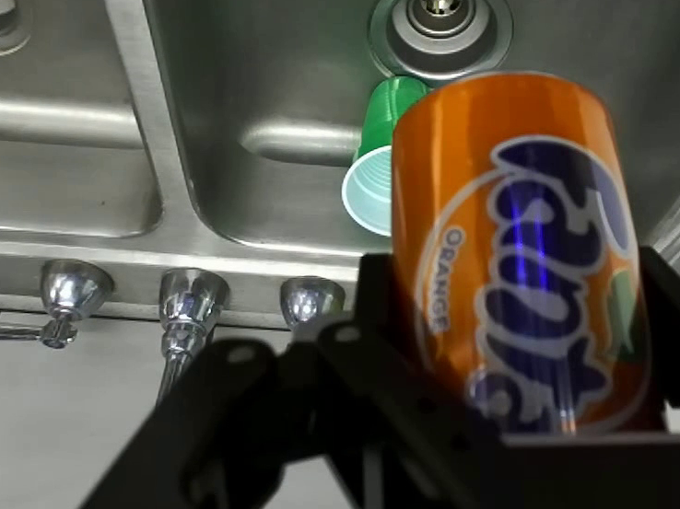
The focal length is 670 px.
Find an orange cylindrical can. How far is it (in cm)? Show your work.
Pixel: (520, 237)
Opposite edges: (395, 275), (636, 242)
Size in the image = √((636 - 395)² + (275 - 242)²) = 243 px
True size ≈ 5.1 cm
Distance from the camera = focal length · true size / size in the image = 670 · 5.1 / 243 = 14.1 cm
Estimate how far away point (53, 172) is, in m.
0.580
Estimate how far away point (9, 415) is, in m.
0.587
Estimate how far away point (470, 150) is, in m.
0.143
